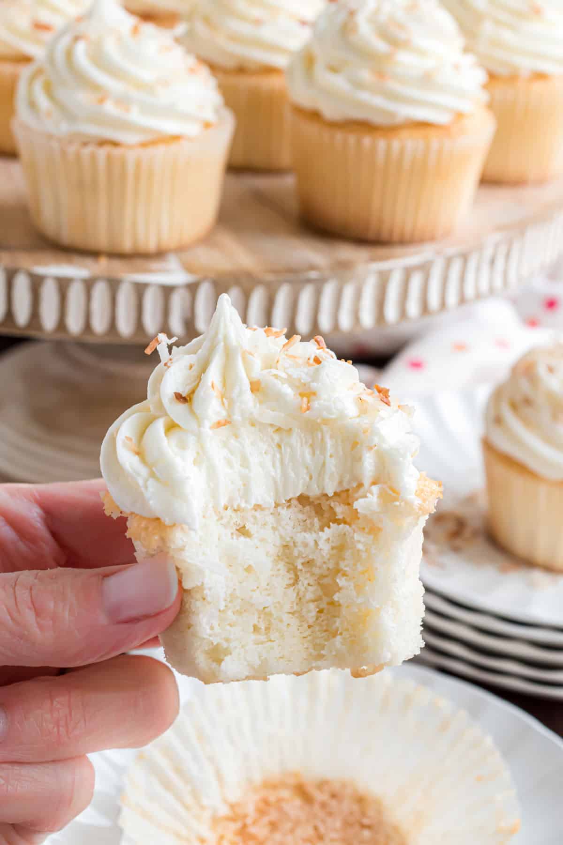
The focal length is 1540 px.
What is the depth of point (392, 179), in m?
0.526
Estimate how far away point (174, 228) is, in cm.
50.5
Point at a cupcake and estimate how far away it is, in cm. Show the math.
Pixel: (273, 503)
Endpoints: (196, 341), (354, 669)
Size in pixels = √((354 − 196)² + (669 − 341)²) = 364 px
Actual size ≈ 7.4 cm
Distance = focal length × actual size / size in pixels = 1540 × 7.4 / 364 = 31.3 cm
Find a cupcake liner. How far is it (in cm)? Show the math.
Pixel: (124, 189)
Endpoints: (28, 191), (220, 188)
Size in pixels = √((220 − 28)² + (191 − 188)²) = 192 px
Actual size ≈ 6.2 cm
Distance = focal length × actual size / size in pixels = 1540 × 6.2 / 192 = 49.7 cm
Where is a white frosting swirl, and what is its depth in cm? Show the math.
Pixel: (253, 428)
Endpoints: (106, 436), (407, 421)
Size in pixels = √((407 − 106)² + (436 − 421)²) = 301 px
Actual size ≈ 6.1 cm
Distance = focal length × actual size / size in pixels = 1540 × 6.1 / 301 = 31.2 cm
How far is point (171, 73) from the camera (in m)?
0.491
